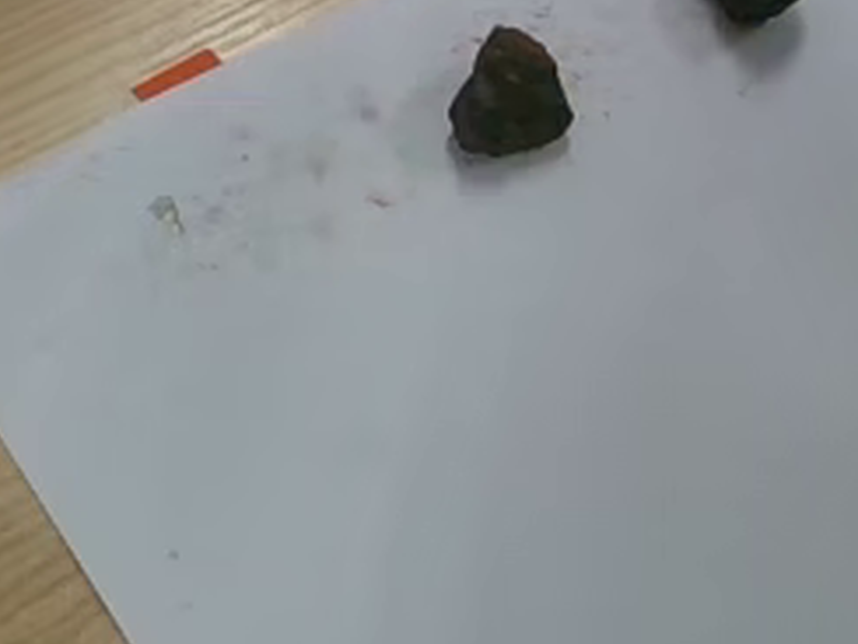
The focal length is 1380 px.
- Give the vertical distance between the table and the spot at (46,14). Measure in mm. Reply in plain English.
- The spot at (46,14) is 0 millimetres above the table.
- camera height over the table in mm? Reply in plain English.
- The lens's height over the table is 238 millimetres.
